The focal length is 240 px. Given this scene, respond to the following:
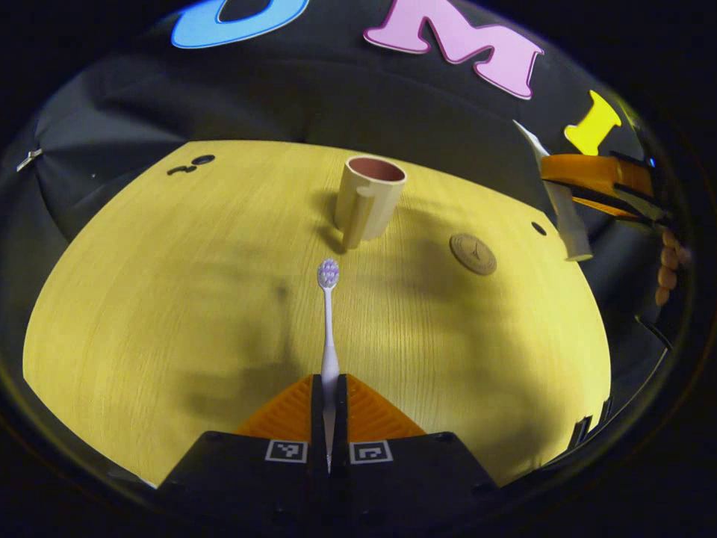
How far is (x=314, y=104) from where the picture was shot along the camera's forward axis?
1.246ft

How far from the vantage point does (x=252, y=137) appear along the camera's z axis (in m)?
0.456

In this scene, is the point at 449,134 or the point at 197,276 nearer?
the point at 197,276

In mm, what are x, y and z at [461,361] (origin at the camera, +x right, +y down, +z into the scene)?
(118, 114, 230)

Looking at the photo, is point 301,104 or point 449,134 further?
point 449,134

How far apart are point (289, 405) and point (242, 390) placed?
0.103 metres

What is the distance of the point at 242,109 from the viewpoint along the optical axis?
0.369m

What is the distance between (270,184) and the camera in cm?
36.7

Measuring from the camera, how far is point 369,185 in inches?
9.89

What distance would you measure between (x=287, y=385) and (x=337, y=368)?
7.6cm

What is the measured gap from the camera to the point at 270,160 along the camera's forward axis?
0.426m

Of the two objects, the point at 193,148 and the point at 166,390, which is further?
the point at 193,148

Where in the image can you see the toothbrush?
[328, 321]

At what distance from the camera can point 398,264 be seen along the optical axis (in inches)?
12.00

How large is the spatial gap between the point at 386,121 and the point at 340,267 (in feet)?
1.278

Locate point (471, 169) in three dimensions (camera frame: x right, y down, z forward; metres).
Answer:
(0.298, -0.289, 0.518)

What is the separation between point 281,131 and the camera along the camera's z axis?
44.9cm

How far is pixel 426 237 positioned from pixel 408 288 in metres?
0.120
